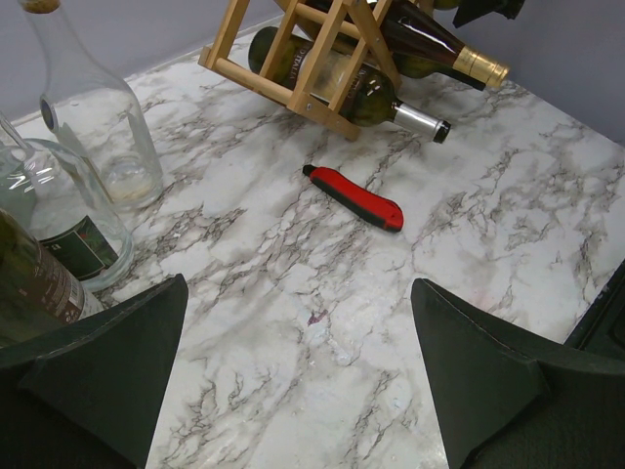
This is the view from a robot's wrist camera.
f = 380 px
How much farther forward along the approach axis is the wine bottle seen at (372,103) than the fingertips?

36.6 cm

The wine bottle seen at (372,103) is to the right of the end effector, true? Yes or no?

yes

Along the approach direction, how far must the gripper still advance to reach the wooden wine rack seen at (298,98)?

25.7 cm

